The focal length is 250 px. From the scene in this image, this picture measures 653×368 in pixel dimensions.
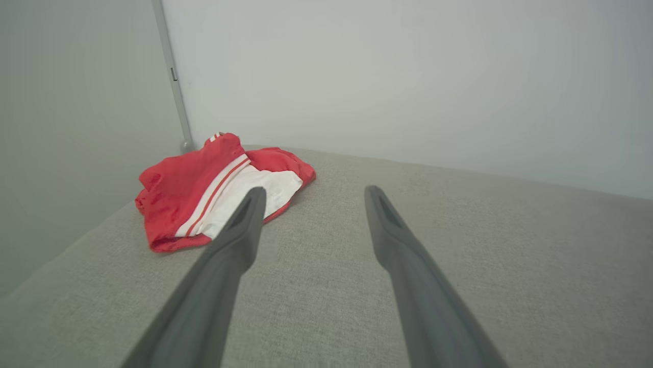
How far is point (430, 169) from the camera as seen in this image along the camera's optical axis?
0.461 m

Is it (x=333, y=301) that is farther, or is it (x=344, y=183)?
(x=344, y=183)

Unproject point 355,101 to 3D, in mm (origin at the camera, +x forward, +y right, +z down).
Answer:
(650, 77, -192)

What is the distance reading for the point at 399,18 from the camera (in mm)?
544

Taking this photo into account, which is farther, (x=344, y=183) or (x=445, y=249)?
(x=344, y=183)

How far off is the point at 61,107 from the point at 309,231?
567 mm

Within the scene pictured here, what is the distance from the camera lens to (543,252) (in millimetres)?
272

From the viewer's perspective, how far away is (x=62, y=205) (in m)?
0.493

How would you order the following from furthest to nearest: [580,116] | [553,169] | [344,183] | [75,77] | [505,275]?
[553,169], [580,116], [75,77], [344,183], [505,275]

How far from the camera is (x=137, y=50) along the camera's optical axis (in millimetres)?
596

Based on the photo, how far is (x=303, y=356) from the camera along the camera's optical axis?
18.5 cm

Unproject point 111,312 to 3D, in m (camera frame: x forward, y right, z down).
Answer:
(0.209, -0.190, 0.121)

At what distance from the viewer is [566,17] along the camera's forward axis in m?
0.472

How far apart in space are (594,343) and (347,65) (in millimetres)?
615

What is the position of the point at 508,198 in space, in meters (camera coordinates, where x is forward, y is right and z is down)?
(0.372, 0.277, 0.036)

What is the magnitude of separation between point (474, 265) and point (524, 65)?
1.685 feet

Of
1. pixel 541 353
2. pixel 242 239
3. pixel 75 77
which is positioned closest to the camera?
pixel 242 239

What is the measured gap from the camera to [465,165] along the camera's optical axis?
657mm

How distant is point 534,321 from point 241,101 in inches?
29.78

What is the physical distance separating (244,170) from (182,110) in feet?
1.812

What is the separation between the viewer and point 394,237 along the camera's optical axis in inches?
3.05

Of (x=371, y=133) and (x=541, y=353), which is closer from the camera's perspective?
(x=541, y=353)

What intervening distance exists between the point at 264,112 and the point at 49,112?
0.452 metres
